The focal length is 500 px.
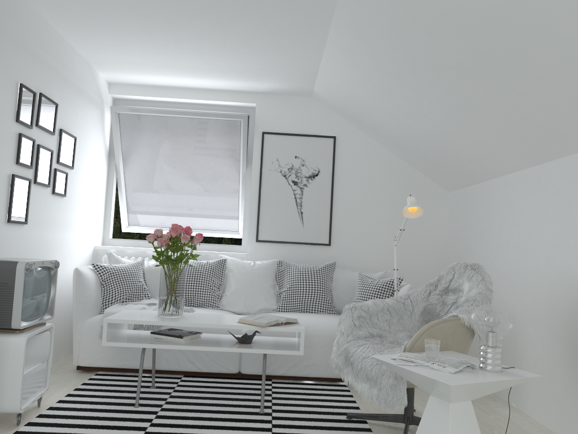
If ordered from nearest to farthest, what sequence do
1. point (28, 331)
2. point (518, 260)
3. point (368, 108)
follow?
point (28, 331)
point (518, 260)
point (368, 108)

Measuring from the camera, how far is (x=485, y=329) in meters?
2.09

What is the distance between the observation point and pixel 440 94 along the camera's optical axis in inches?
128

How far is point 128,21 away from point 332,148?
221cm

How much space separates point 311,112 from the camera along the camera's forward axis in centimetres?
491

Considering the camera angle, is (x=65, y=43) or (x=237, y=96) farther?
(x=237, y=96)

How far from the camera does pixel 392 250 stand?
15.9 feet

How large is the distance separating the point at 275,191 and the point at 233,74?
3.80 ft

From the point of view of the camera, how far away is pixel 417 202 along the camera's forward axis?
193 inches

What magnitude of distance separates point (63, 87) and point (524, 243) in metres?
3.55

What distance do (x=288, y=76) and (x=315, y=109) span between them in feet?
2.10

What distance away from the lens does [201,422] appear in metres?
2.77

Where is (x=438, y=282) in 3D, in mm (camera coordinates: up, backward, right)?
(-416, -3193, 956)

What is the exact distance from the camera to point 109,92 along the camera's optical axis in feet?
15.9

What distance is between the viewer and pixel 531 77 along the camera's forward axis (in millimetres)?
2508

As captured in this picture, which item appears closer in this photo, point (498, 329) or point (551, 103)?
point (498, 329)

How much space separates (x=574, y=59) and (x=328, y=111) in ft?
9.41

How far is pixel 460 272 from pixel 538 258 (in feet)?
1.87

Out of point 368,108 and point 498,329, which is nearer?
point 498,329

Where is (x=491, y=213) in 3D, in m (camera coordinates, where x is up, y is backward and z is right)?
(0.02, -3.95, 1.60)

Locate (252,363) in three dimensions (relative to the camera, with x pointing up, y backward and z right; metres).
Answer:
(-1.07, -3.69, -0.27)

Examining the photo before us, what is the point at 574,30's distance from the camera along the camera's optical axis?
206 cm

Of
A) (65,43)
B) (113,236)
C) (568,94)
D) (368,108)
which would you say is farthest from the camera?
(113,236)
